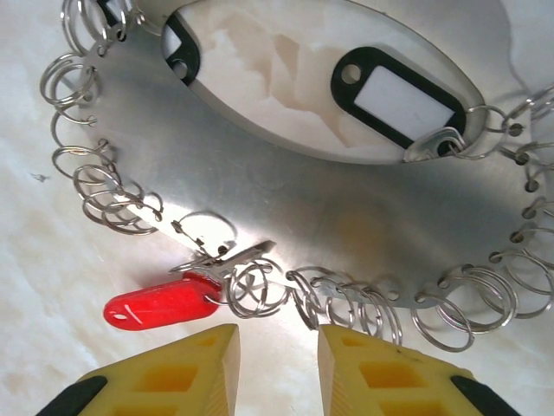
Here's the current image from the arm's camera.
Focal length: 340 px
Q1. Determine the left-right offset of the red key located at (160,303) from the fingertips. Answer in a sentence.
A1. My estimate is 1.9 in to the left.

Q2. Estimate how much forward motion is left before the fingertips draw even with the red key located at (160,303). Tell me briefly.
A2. Around 1.6 in to go.

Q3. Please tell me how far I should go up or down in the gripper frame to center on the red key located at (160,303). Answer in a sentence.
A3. You'd move 0.9 in down.

